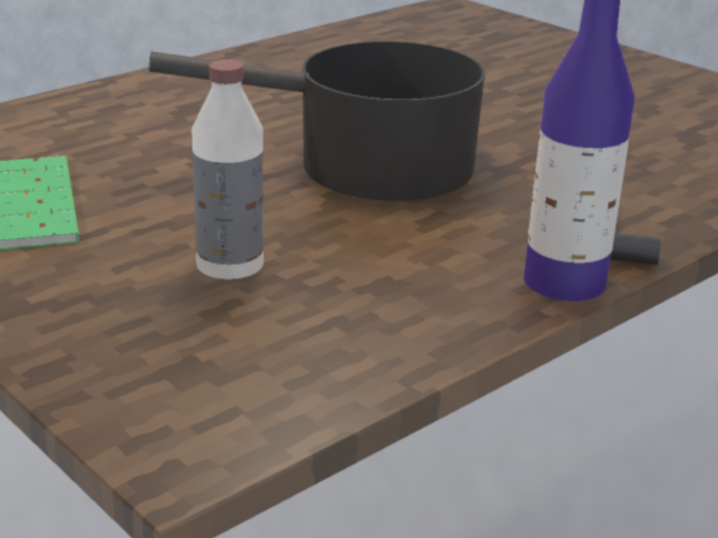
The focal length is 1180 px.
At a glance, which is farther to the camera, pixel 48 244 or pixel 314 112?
pixel 314 112

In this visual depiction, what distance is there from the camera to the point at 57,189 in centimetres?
124.3

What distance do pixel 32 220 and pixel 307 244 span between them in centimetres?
28.0

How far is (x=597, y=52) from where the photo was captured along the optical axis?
3.278ft

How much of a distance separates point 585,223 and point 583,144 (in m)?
0.075

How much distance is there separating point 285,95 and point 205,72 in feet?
1.016

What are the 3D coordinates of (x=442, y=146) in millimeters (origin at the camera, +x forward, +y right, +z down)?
(1255, 88, -130)

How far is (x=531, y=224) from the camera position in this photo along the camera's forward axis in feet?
3.584

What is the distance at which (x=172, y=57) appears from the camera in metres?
1.237

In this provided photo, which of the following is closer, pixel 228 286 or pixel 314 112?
pixel 228 286

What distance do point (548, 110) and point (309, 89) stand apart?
32.6cm

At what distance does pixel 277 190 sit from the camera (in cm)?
128.4

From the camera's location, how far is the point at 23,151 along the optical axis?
1.359 meters

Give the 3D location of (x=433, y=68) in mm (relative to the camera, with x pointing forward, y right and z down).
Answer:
(1386, 87, -234)

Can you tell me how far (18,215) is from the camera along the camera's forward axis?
1.184 metres

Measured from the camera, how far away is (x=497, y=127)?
1.469 m

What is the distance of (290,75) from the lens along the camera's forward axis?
50.08 inches

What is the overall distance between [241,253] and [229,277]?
0.088 feet

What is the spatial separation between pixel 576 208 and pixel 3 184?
61.0cm

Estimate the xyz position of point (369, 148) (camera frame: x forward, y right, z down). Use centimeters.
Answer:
(124.3, 1.1, -12.6)
